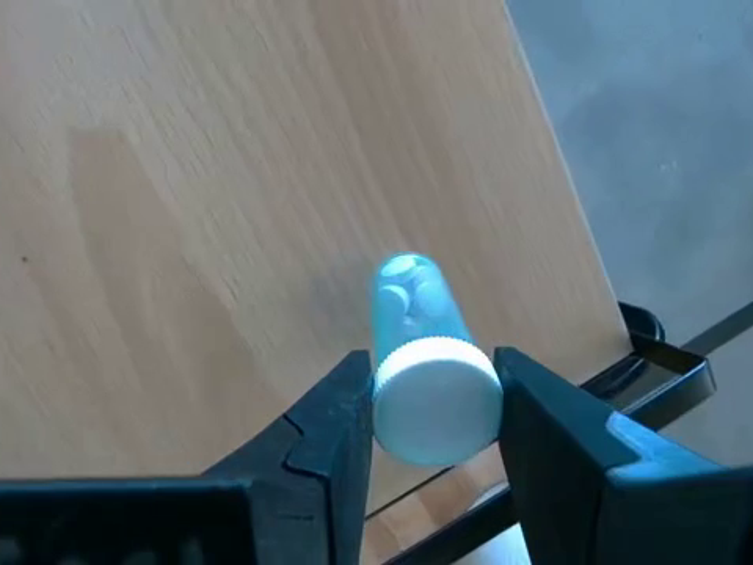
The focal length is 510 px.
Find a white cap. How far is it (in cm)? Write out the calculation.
Pixel: (438, 393)
Opposite edges: (437, 338), (437, 465)
Size in pixels = 465 − 338 = 127 px
Real size ≈ 2.4 cm
Depth = focal length × real size ÷ size in pixels = 510 × 2.4 ÷ 127 = 9.6 cm
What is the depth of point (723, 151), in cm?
132.1
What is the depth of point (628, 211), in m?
1.271
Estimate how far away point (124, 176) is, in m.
0.134
